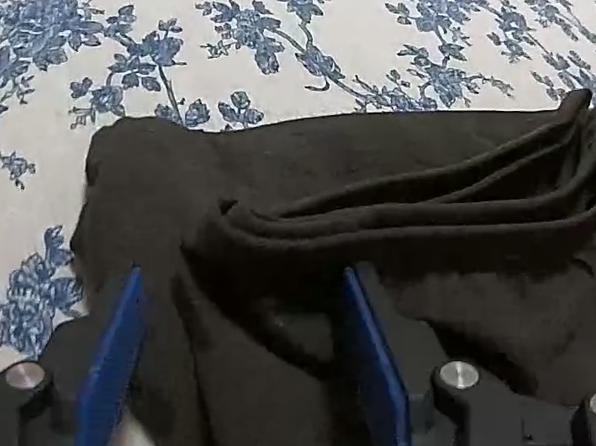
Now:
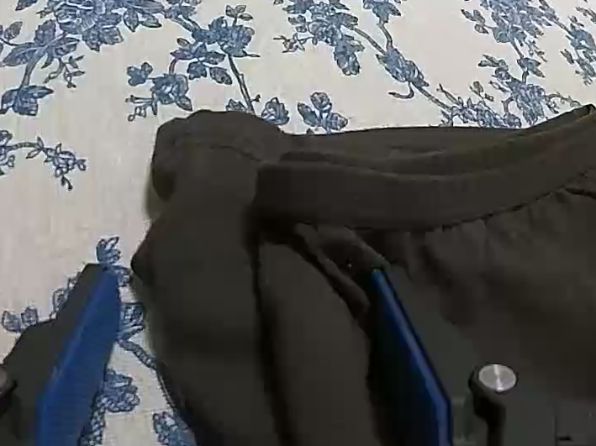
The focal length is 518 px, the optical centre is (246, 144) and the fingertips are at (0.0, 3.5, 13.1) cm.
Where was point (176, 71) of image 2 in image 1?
[113, 83]
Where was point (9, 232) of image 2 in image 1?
out of view
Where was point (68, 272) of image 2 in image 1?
[21, 256]
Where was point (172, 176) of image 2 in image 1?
[101, 173]
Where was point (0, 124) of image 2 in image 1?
out of view
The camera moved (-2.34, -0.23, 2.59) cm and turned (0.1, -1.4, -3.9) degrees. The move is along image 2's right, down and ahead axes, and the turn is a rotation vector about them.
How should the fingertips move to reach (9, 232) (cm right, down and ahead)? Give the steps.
Match in image 1: out of view, so can't triangulate
Depth ≈ 13.1 cm
Right of the camera ≈ -6.5 cm
Down from the camera ≈ 2.4 cm
Offset = (right, down, depth) - fingertips = (-6.5, 2.4, 13.1) - (0.0, 3.5, 13.1) = (-6.5, -1.1, 0.0) cm
Between the fingers? no
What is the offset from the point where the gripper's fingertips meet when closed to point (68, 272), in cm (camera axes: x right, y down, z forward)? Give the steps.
Match in image 1: (21, 256)
Lens distortion: too large to triangulate
Depth ≈ 12.6 cm
Right of the camera ≈ -4.6 cm
Down from the camera ≈ 3.3 cm
Offset = (right, down, depth) - fingertips = (-4.6, 3.3, 12.6) - (0.0, 3.5, 13.1) = (-4.6, -0.2, -0.5) cm
Between the fingers? maybe
